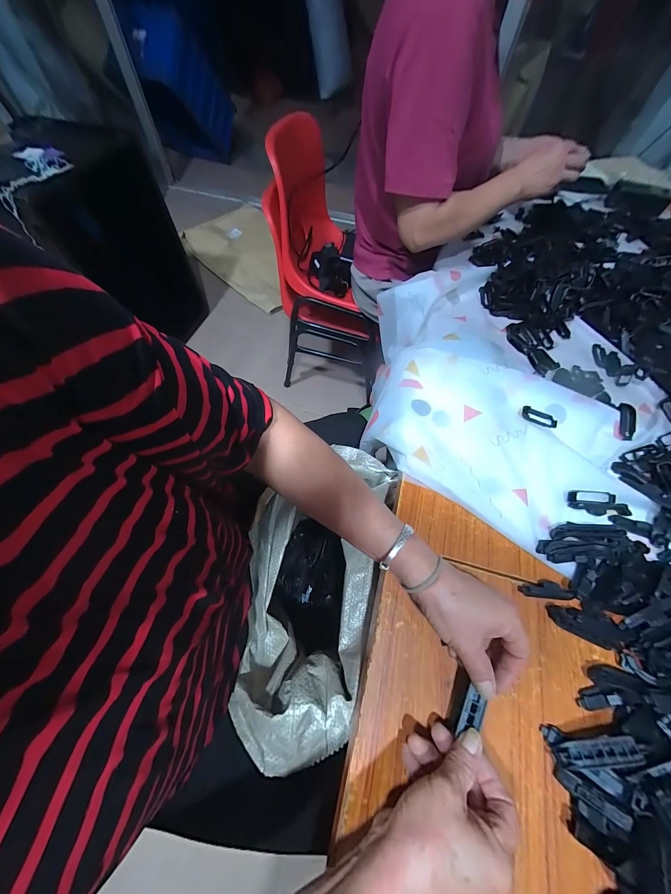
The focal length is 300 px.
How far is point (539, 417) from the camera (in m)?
0.445
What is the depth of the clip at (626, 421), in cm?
44.6
